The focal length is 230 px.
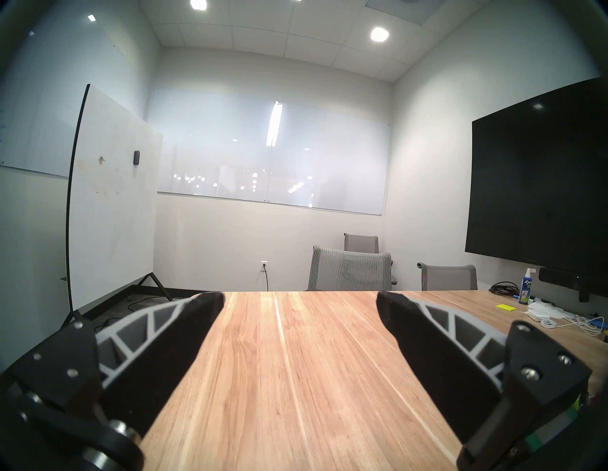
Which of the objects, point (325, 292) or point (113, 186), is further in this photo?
point (113, 186)

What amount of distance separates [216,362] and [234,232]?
234.8cm

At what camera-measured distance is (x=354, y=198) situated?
290.6cm

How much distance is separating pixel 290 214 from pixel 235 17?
2.200m

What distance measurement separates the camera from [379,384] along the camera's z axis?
0.426 meters

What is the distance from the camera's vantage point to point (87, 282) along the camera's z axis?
1.374 m

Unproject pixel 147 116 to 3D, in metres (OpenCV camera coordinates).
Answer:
(-1.837, -1.396, 2.438)

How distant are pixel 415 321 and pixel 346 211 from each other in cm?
288.4

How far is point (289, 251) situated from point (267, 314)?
2.092m

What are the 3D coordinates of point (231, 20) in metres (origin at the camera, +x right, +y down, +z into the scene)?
(-0.734, -2.213, 2.007)

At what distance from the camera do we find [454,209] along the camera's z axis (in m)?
1.846

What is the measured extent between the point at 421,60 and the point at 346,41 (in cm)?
88.5

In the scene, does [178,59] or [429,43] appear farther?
[178,59]

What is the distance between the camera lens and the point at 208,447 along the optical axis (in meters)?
0.252

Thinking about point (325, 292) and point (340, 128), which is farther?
point (340, 128)

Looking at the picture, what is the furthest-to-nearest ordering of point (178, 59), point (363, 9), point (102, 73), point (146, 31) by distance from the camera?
point (178, 59) > point (146, 31) > point (363, 9) > point (102, 73)

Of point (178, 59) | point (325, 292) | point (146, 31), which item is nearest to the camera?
point (325, 292)

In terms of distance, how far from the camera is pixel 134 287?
2454 millimetres

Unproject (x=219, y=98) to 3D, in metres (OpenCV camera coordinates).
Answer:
(-0.986, -1.608, 2.562)

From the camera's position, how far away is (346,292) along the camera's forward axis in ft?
3.473

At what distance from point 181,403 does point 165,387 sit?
374mm

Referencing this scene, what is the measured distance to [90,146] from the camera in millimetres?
1281

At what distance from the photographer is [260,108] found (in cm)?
264.9
